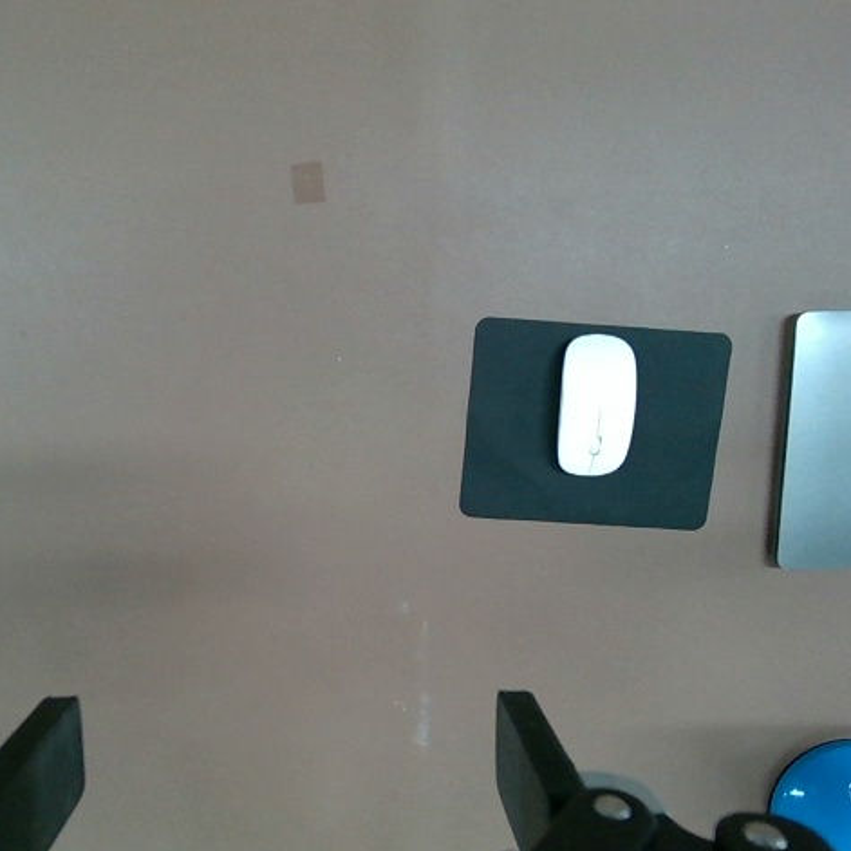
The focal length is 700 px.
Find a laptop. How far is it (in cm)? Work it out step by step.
Position in the image: (848, 439)
Edges: (837, 311), (837, 568)
Size in pixels = 568 - 311 = 257 px
True size ~ 21.2 cm
Distance from the camera = focal length * true size / size in pixels = 700 * 21.2 / 257 = 57.7 cm
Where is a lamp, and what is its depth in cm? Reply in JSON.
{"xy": [842, 801], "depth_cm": 59.0}
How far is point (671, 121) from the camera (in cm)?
52.9
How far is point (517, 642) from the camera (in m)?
0.595
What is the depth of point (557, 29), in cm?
51.8
